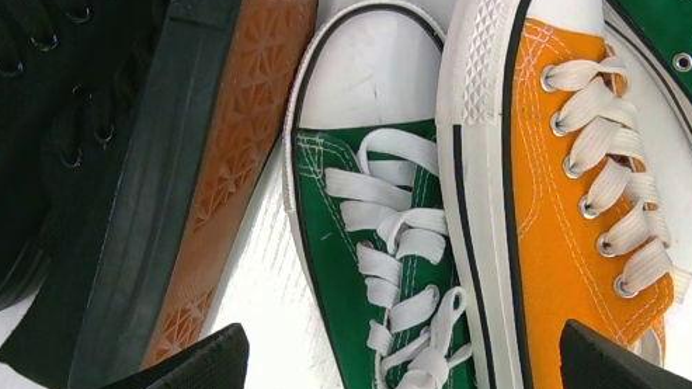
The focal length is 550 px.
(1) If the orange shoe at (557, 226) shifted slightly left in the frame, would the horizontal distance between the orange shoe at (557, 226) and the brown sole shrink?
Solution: yes
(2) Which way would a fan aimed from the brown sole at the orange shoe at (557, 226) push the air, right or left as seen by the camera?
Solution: right
